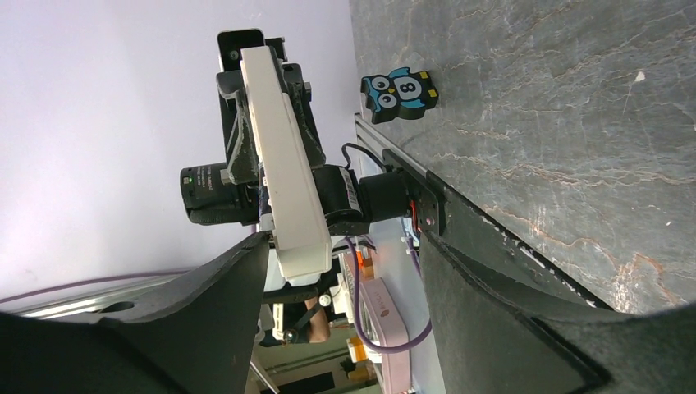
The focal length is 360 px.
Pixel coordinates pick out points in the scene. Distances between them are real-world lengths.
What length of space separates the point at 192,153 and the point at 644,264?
70.5 cm

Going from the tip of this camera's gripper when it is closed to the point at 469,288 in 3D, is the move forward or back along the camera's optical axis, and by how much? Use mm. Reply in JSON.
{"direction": "back", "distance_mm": 61}

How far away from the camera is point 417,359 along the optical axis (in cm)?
64.8

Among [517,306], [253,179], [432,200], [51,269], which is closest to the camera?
[517,306]

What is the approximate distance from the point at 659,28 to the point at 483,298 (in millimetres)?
150

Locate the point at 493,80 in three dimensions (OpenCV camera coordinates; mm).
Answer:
(109, -86, 260)

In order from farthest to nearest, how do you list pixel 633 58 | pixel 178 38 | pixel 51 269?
pixel 51 269, pixel 178 38, pixel 633 58

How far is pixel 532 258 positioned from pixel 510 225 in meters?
0.031

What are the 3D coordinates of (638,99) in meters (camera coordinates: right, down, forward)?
(0.132, -0.044, 0.159)

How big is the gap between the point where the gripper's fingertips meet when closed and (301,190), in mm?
27

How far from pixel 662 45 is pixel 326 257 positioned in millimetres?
165

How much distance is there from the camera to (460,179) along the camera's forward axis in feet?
1.134

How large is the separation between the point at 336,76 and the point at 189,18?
0.277m

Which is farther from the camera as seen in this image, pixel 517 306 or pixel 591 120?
pixel 591 120

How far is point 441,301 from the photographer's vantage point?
0.369 ft

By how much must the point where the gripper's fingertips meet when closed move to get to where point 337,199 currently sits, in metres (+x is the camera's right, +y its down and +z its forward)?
(-0.009, -0.015, 0.270)

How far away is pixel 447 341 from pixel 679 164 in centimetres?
13.1

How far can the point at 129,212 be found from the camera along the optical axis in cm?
72.5

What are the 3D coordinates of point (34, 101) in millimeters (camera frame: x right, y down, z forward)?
(-541, -167, 611)

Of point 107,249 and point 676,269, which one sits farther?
point 107,249

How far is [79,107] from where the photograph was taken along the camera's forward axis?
0.629 meters

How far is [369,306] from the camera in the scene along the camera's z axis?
2.422ft

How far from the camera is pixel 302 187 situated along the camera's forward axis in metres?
0.155

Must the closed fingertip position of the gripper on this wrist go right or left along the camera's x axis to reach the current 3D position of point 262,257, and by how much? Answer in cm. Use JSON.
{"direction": "left", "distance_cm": 3.1}

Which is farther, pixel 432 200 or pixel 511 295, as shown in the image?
pixel 432 200

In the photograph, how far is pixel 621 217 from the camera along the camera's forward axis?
0.180 meters

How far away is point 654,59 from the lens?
0.149 m
